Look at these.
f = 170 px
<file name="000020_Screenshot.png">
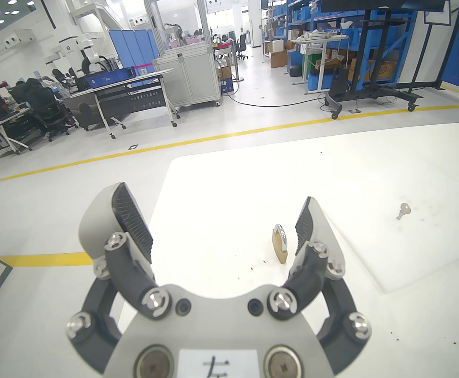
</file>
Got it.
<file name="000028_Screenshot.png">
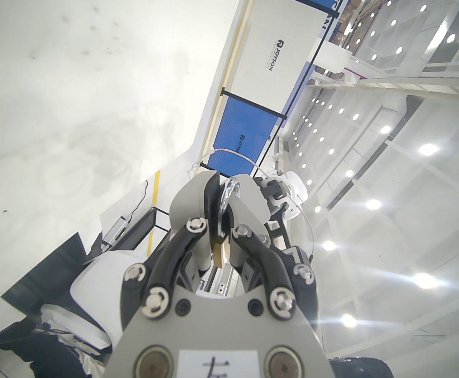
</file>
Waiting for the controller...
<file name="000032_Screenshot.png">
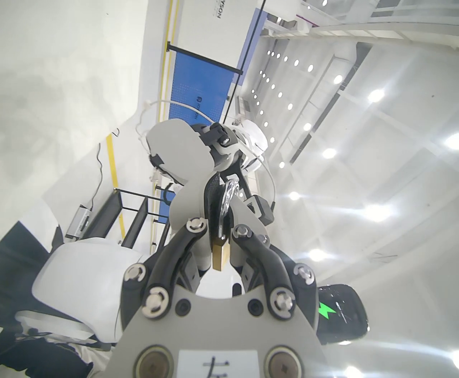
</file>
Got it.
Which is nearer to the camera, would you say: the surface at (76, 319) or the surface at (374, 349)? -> surface at (76, 319)
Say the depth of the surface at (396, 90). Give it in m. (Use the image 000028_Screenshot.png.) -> 6.555
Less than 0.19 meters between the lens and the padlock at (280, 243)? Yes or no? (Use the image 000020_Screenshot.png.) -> no
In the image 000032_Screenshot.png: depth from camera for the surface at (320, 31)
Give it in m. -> 7.062
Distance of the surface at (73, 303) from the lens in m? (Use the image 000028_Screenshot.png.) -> 0.394
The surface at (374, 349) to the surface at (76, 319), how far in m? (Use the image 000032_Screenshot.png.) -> 7.623
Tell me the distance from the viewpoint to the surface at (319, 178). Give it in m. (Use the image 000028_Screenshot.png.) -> 9.249
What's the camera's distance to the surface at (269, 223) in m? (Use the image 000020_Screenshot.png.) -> 0.322
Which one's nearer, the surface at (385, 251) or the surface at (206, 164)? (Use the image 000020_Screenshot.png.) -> surface at (385, 251)
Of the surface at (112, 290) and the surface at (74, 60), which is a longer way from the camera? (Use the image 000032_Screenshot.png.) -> surface at (112, 290)
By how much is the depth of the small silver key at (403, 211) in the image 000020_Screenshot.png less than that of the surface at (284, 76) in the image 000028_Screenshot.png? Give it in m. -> 2.151
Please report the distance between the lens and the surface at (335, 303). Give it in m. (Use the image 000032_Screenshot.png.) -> 0.505
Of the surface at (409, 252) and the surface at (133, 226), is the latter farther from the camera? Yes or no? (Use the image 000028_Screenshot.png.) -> no
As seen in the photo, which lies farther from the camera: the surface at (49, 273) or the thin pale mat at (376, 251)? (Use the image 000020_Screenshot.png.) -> surface at (49, 273)
